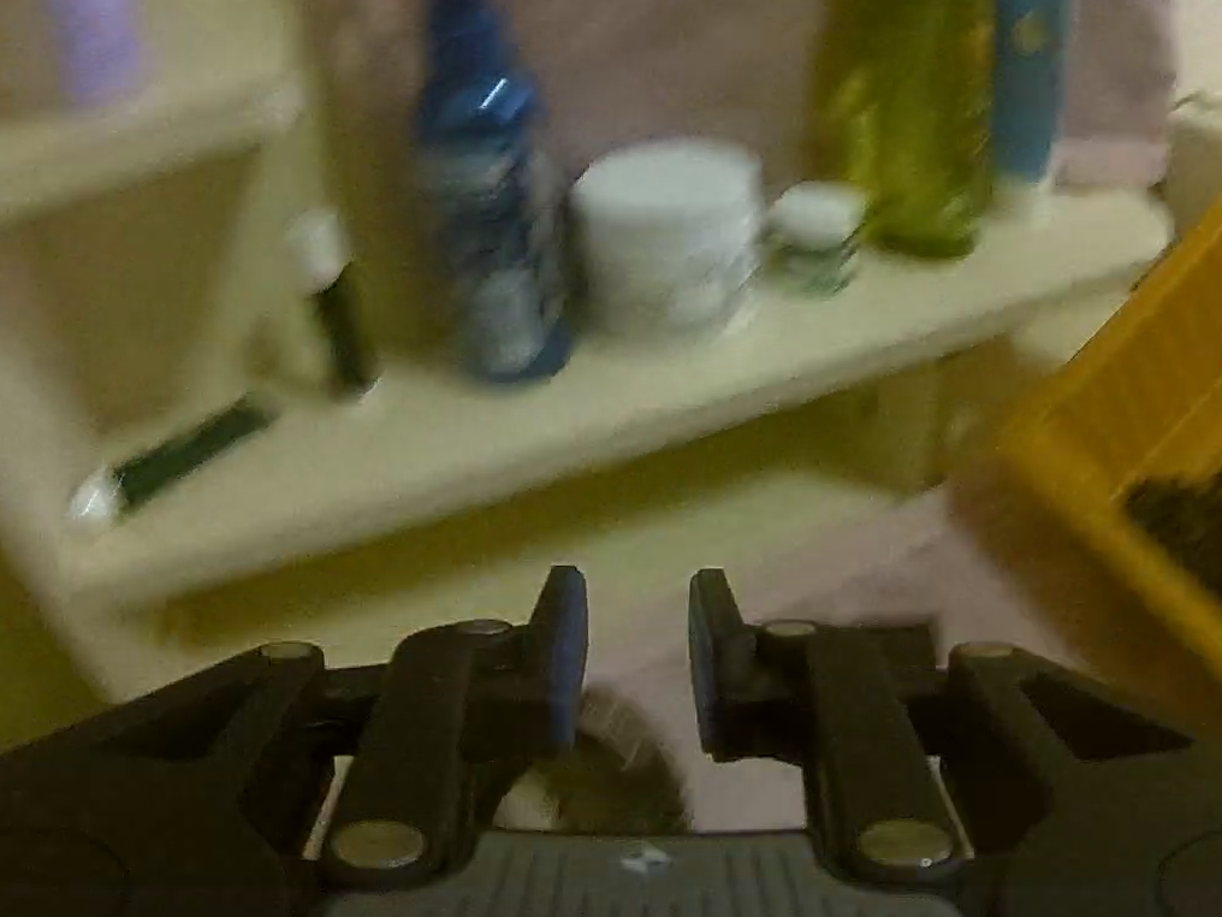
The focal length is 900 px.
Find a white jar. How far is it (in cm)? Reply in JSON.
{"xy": [669, 212], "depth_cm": 28.7}
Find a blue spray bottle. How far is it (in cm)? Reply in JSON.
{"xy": [488, 190], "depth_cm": 26.5}
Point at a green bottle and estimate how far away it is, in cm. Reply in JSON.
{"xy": [903, 104], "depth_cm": 32.6}
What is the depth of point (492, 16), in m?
0.250
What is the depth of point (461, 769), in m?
0.071
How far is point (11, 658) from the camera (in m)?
0.340
